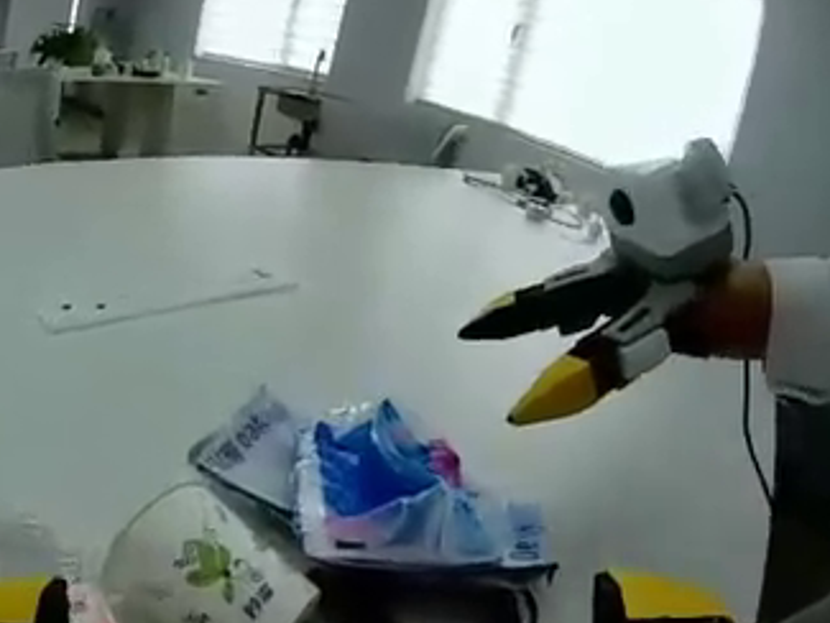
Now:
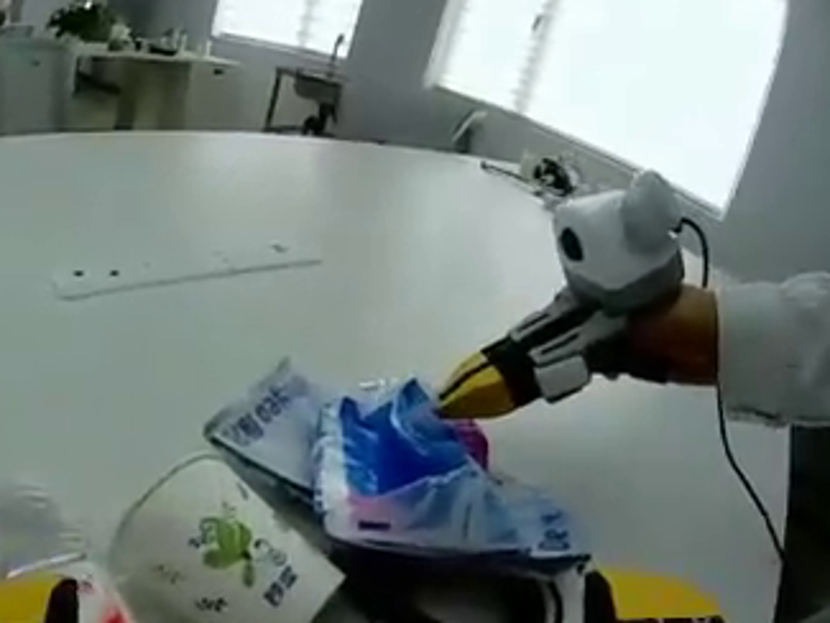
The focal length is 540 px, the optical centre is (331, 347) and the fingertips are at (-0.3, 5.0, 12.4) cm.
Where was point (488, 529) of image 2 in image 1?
[461, 544]
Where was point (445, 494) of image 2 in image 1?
[418, 512]
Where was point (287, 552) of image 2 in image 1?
[264, 570]
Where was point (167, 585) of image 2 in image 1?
[155, 603]
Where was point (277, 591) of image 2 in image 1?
[255, 605]
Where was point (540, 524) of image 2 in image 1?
[512, 536]
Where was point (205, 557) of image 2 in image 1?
[188, 577]
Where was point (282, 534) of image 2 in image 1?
[260, 554]
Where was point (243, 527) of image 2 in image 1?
[223, 547]
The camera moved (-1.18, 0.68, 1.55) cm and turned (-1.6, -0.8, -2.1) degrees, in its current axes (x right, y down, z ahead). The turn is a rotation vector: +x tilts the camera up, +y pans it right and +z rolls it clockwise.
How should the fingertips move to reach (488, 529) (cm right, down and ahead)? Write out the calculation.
Same point in image 1: (461, 544)
Lens distortion: too large to triangulate
Estimated depth ≈ 23.0 cm
Right of the camera ≈ 7.2 cm
Down from the camera ≈ 8.4 cm
Offset = (right, down, depth) − fingertips = (7.2, 8.4, 23.0) − (-0.3, 5.0, 12.4) = (7.5, 3.4, 10.6) cm
Between the fingers? no
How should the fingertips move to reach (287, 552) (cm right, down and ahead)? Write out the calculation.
Same point in image 1: (264, 570)
Lens distortion: too large to triangulate
Estimated depth ≈ 20.1 cm
Right of the camera ≈ -1.8 cm
Down from the camera ≈ 8.1 cm
Offset = (right, down, depth) − fingertips = (-1.8, 8.1, 20.1) − (-0.3, 5.0, 12.4) = (-1.5, 3.1, 7.7) cm
Between the fingers? no
